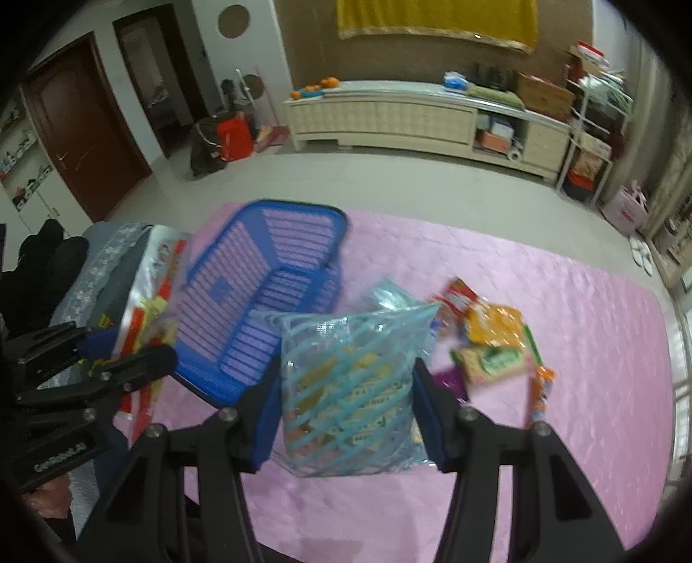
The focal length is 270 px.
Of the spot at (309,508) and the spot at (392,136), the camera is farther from the spot at (392,136).
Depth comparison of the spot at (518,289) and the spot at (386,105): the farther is the spot at (386,105).
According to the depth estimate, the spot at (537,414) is 24.6 cm from the camera.
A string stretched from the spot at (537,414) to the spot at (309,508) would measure 30.3 cm.
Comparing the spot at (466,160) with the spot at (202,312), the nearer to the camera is the spot at (202,312).
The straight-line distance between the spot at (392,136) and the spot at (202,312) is 142.0 cm.
